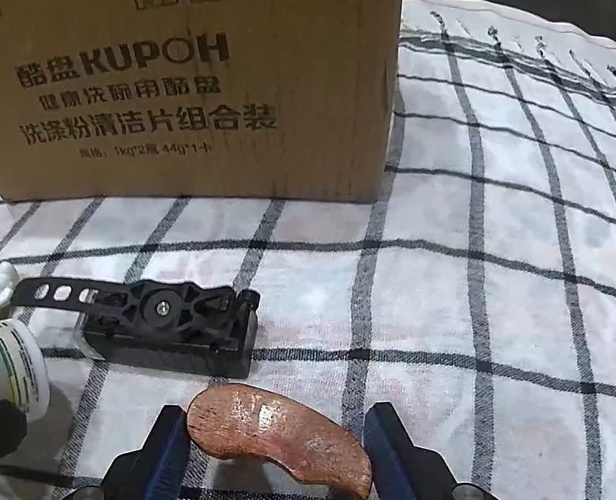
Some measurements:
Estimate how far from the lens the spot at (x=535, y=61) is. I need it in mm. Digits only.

350

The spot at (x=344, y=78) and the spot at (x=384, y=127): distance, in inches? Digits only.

1.2

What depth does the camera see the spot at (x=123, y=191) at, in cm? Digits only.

21.7

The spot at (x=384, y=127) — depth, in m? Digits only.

0.174

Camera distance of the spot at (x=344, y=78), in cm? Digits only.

15.5

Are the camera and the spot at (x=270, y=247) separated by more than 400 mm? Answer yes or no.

No

